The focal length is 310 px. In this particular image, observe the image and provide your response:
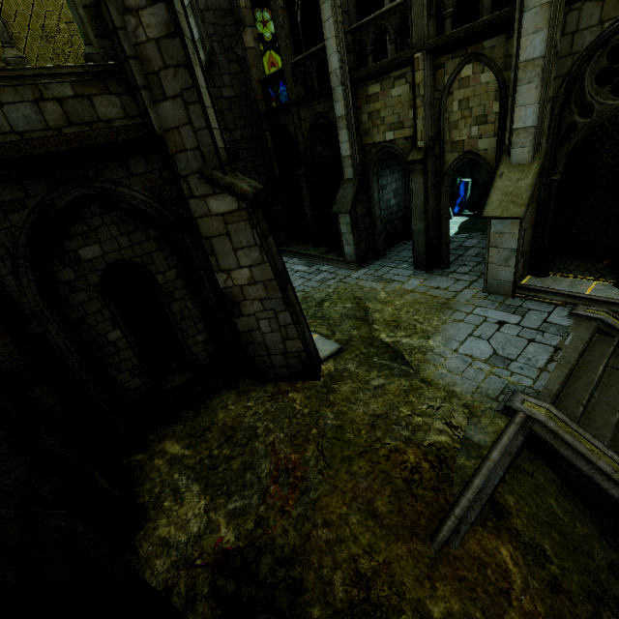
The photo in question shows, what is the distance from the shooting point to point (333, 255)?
14391mm

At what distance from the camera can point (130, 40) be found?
172 inches

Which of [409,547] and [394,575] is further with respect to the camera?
[409,547]

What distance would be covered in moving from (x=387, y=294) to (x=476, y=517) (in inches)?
281

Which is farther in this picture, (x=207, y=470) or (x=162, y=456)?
(x=162, y=456)

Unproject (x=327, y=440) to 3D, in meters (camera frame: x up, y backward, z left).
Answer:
(-2.37, -5.60, -0.32)

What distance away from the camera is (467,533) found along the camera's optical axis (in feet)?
14.4

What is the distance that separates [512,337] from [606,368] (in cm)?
184

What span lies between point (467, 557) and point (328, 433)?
2.59m

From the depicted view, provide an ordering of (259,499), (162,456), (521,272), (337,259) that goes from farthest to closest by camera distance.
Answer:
(337,259), (521,272), (162,456), (259,499)

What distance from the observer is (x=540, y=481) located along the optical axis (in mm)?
5258

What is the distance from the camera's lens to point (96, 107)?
15.1 feet

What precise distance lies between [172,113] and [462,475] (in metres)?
7.30

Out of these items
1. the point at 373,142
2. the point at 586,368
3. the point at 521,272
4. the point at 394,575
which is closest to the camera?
the point at 394,575

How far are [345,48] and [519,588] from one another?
13728 millimetres

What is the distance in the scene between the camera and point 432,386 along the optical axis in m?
6.65

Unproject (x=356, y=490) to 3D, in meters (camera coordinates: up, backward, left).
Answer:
(-2.75, -4.69, -0.71)

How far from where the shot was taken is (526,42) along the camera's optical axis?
266 inches

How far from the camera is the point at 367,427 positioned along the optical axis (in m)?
5.73

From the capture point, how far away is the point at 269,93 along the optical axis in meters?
14.8

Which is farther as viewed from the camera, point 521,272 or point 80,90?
point 521,272

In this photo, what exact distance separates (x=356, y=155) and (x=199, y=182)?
828 centimetres

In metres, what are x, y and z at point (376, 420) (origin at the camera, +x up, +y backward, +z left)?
(-2.10, -5.86, -1.27)
